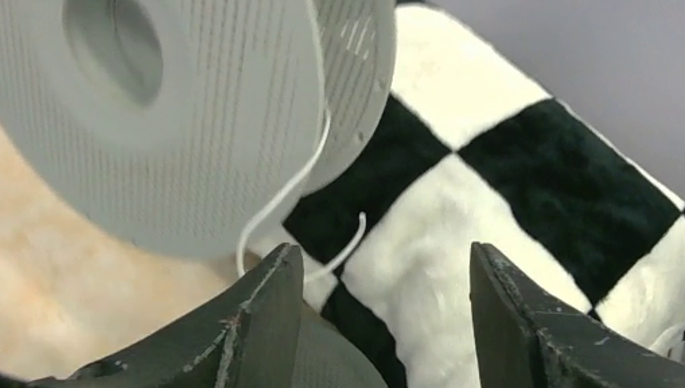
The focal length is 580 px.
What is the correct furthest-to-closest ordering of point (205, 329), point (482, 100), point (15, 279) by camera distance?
point (15, 279) → point (482, 100) → point (205, 329)

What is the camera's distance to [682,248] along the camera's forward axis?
451 millimetres

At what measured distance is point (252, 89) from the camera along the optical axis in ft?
0.703

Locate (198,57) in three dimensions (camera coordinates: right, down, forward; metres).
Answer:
(-0.053, -0.051, 0.218)

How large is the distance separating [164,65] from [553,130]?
1.101 ft

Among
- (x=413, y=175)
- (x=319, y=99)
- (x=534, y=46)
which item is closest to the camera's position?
(x=319, y=99)

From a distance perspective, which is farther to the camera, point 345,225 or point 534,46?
point 534,46

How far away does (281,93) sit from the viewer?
209mm

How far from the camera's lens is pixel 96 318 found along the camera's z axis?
1.598 ft

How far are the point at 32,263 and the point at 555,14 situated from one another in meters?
0.599

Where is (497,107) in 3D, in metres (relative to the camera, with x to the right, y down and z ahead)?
(0.126, -0.071, 0.464)

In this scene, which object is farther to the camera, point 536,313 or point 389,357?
point 389,357

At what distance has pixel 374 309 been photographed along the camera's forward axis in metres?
0.452

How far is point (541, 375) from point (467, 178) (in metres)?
0.350

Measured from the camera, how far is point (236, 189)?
9.44 inches

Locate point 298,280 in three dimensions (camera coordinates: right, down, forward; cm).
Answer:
(-1.0, 2.0, 13.5)

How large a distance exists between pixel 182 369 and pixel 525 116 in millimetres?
434

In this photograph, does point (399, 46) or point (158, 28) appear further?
point (399, 46)

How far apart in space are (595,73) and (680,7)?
0.379ft

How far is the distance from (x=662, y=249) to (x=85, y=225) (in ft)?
1.629

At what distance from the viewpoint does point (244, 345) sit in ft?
0.286

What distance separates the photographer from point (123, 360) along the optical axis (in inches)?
3.15

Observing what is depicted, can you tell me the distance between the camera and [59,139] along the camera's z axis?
28.1 centimetres
